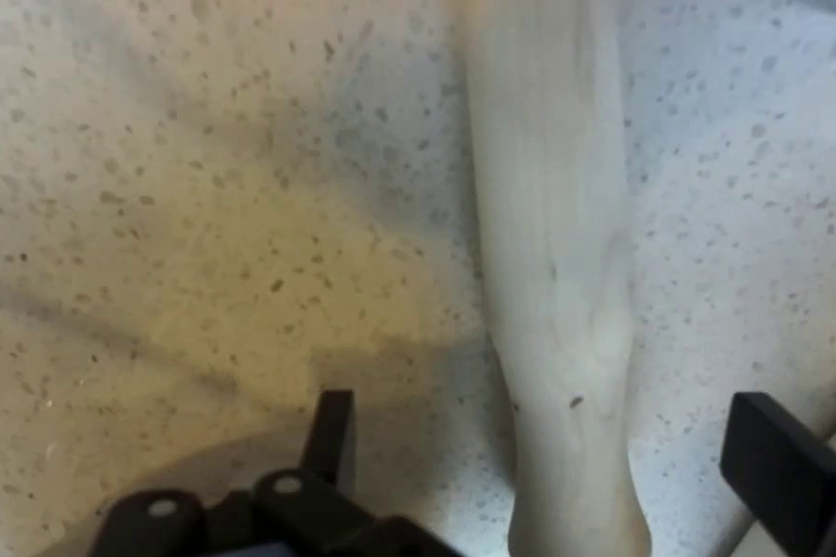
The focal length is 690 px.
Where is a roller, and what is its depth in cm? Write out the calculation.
Position in the image: (554, 236)
Opposite edges: (485, 289), (630, 279)
Apparent span = sqrt((630 - 485)^2 + (289 - 279)^2) = 145 px
Actual span ≈ 3.5 cm
Depth = focal length * actual span / apparent span = 690 * 3.5 / 145 = 16.7 cm
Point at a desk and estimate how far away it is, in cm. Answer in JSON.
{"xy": [131, 236], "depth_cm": 17.8}
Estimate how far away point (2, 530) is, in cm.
20.6
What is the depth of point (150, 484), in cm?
20.7
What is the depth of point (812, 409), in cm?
24.3
